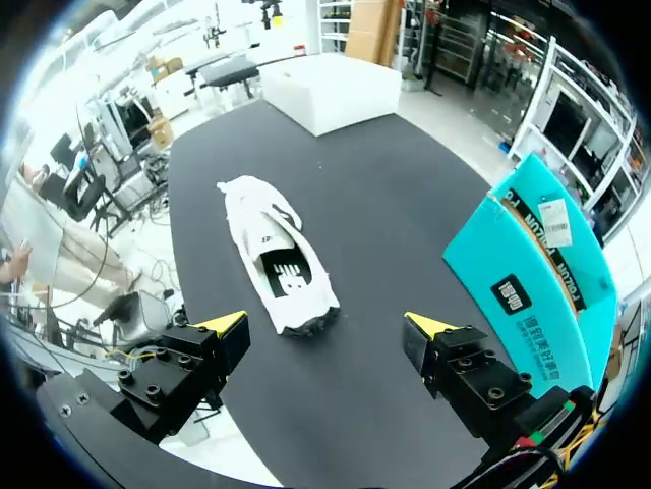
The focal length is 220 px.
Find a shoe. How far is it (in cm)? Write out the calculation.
Location: (286, 270)
Edges: (246, 268), (305, 239)
Size in pixels = √((305 − 246)² + (268 − 239)²) = 66 px
Actual size ≈ 8.0 cm
Depth = focal length × actual size ÷ size in pixels = 220 × 8.0 ÷ 66 = 26.7 cm
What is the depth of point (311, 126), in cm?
49.2
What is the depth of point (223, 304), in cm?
29.5
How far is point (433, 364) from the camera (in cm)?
6.6
